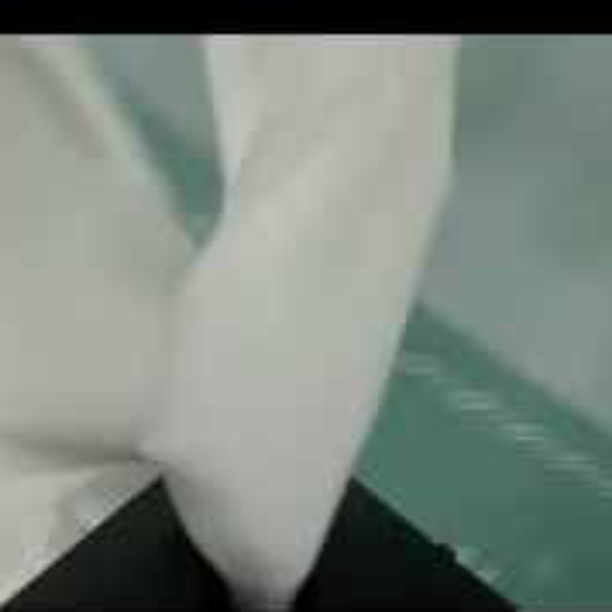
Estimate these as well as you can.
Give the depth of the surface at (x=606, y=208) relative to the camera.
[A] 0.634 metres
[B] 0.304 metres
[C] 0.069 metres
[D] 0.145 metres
[B] 0.304 metres
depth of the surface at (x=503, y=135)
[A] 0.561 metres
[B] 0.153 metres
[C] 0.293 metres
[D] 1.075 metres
[C] 0.293 metres
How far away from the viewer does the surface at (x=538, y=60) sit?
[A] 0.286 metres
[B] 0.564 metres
[A] 0.286 metres
